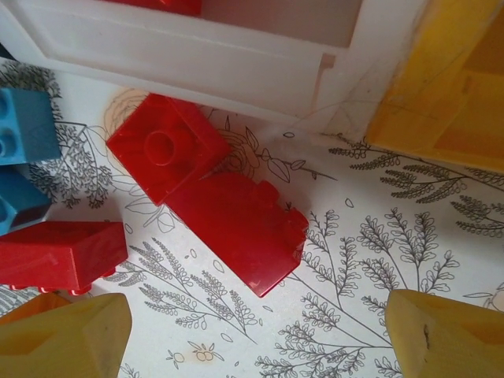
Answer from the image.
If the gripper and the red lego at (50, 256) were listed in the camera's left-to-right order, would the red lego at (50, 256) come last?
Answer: no
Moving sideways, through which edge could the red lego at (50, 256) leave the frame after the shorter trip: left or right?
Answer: left
